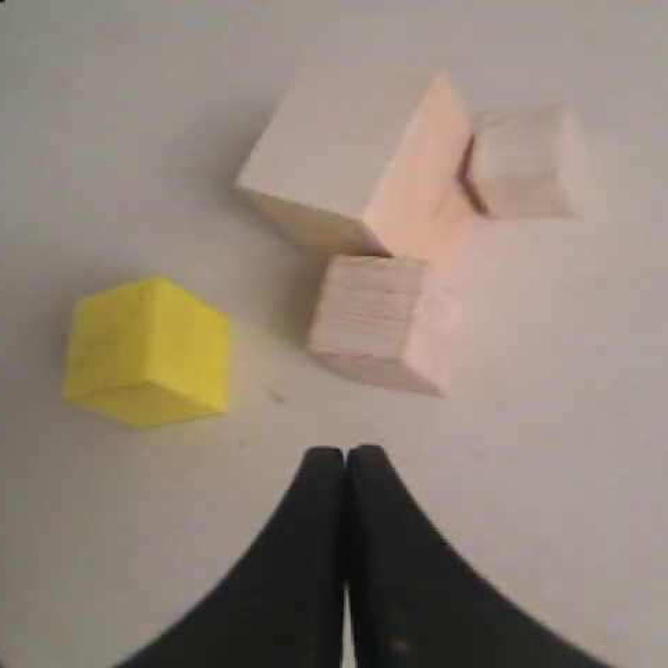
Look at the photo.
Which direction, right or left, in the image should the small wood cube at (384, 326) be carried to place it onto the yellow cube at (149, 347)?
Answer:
Left
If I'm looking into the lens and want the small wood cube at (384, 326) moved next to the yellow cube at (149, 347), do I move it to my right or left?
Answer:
Right
